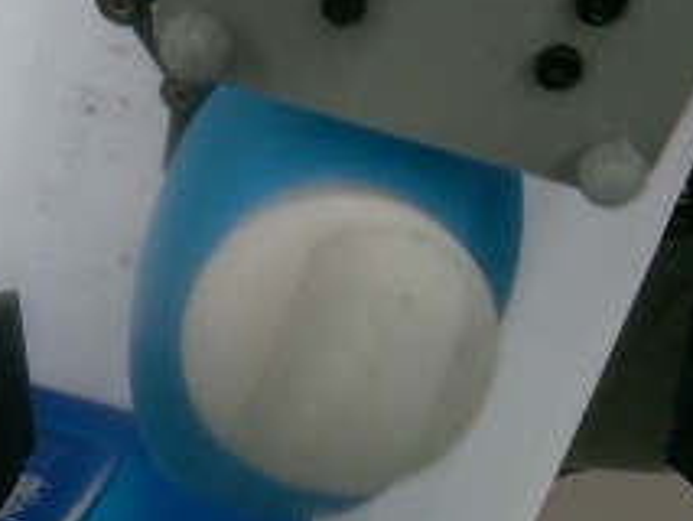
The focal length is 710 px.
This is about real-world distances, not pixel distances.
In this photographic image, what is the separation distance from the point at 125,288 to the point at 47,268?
4.1 centimetres

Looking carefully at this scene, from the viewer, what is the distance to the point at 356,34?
0.193 ft

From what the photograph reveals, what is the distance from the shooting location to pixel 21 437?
11.1cm

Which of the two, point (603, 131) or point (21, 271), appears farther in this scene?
point (21, 271)

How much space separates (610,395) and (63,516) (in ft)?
1.138

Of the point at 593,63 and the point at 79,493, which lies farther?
the point at 79,493

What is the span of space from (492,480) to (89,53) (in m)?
0.308

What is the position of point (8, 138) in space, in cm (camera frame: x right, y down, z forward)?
(-16.7, -6.0, 33.4)

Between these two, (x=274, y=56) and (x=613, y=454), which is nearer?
(x=274, y=56)

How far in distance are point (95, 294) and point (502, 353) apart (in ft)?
0.708

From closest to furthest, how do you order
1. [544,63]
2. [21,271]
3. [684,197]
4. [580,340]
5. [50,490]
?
1. [544,63]
2. [50,490]
3. [21,271]
4. [580,340]
5. [684,197]

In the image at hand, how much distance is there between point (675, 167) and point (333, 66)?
35.3cm

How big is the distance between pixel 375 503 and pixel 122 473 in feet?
0.495

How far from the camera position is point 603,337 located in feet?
1.273

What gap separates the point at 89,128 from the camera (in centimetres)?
33.7

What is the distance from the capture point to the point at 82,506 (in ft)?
0.893

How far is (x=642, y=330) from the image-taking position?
0.465 meters

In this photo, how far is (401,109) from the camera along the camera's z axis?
0.204ft

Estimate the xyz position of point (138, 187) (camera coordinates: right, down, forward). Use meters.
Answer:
(-0.104, -0.037, 0.345)

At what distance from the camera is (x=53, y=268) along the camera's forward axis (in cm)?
34.9

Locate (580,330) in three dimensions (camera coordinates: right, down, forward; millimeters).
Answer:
(122, 37, 386)

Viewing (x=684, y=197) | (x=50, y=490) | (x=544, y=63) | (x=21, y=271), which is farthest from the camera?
(x=684, y=197)

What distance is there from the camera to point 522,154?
6.4 cm
